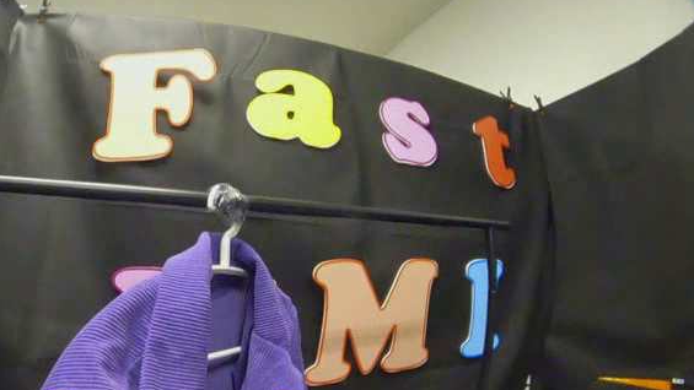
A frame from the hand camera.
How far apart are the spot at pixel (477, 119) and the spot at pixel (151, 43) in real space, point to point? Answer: Around 0.95 m
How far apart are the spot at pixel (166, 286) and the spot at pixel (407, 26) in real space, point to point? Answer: Around 2.19 m
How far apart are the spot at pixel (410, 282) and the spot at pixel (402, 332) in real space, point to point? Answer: Around 0.12 m
